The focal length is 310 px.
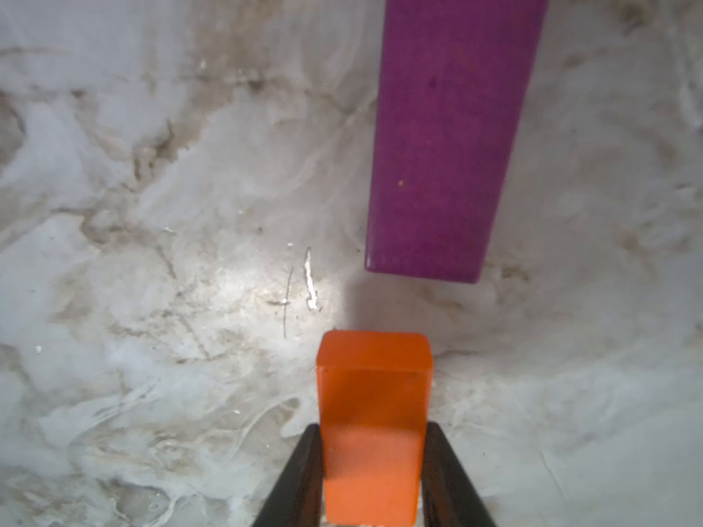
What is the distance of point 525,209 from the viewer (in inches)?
3.14

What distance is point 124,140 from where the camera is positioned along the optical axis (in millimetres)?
88

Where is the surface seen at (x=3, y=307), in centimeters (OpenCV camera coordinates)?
(-12.2, 1.4, 11.9)

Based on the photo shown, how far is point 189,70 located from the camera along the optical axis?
78 mm

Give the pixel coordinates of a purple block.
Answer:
[450, 128]

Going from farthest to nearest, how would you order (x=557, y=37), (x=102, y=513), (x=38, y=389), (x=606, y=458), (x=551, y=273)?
(x=102, y=513) > (x=38, y=389) > (x=606, y=458) > (x=551, y=273) > (x=557, y=37)

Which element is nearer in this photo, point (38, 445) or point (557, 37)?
point (557, 37)

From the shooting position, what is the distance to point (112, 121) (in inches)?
3.40

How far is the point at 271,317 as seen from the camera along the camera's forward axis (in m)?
0.105

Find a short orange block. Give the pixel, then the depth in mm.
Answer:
(376, 394), 79 mm

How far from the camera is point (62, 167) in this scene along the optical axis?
0.094 meters

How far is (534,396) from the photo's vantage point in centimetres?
10.4

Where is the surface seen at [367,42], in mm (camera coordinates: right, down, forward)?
(4, -47, 70)

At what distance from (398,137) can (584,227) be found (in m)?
0.057

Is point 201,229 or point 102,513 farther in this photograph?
point 102,513

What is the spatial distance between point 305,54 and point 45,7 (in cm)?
6.2

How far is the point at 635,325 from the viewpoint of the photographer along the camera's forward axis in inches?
3.48

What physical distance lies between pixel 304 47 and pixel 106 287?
9.5cm

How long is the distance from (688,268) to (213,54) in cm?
13.3
